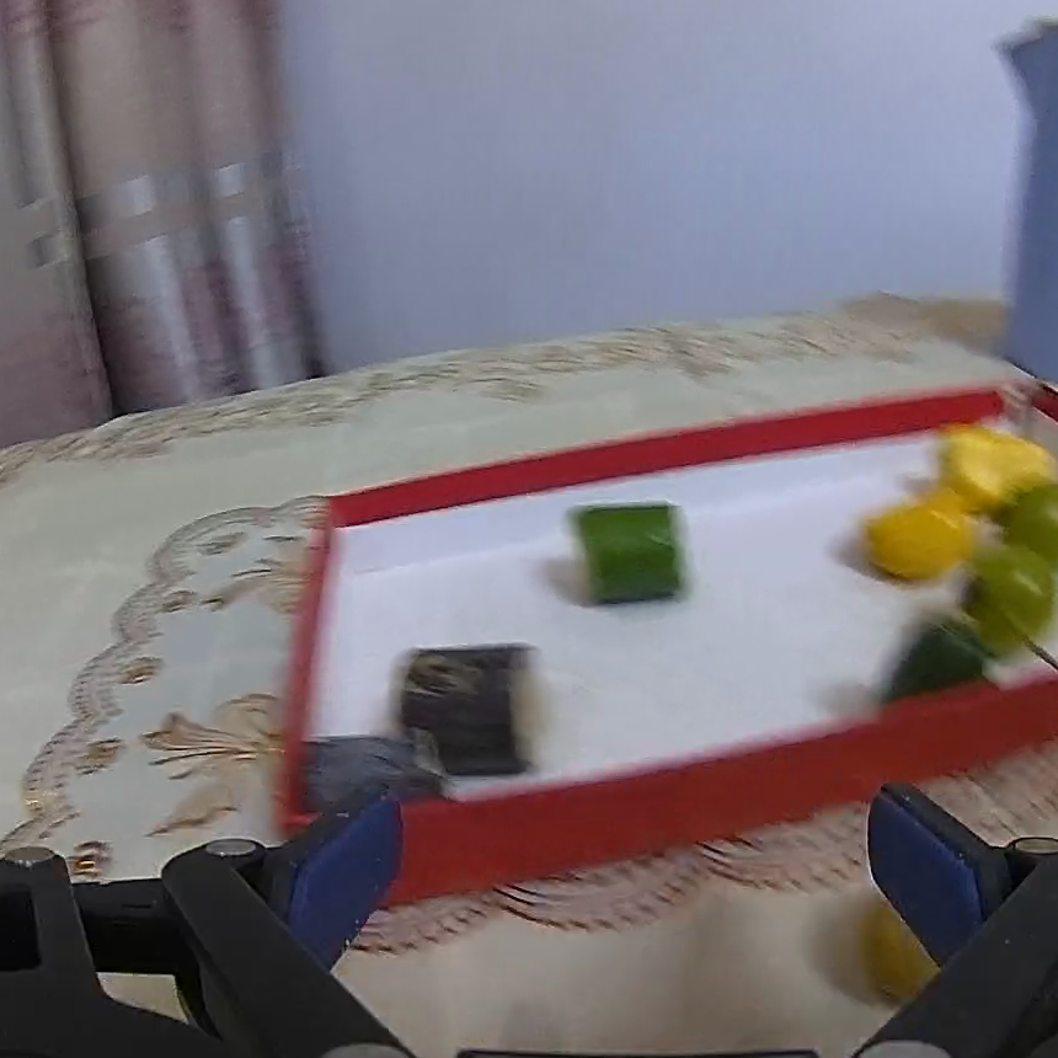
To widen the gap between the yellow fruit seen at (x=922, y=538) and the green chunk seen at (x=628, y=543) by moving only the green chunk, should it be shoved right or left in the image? left
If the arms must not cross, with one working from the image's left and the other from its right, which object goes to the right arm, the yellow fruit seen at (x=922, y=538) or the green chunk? the yellow fruit
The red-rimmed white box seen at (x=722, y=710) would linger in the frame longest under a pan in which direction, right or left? right
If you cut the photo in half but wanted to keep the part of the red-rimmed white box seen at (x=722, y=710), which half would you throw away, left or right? left
